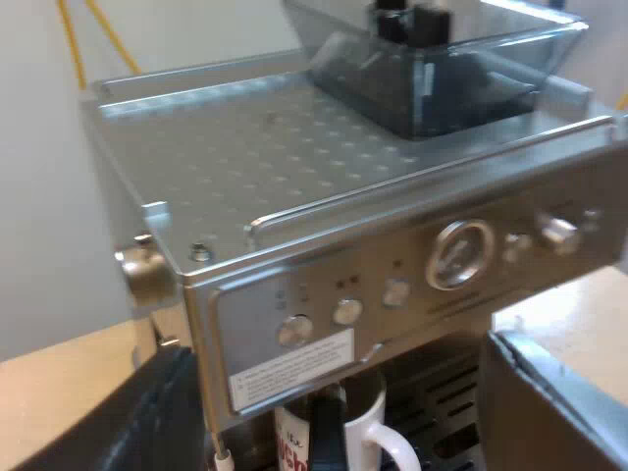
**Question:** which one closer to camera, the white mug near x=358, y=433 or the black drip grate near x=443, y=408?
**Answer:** the white mug

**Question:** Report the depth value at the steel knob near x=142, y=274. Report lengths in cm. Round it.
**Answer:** 30cm

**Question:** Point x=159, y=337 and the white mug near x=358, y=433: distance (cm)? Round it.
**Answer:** 15cm

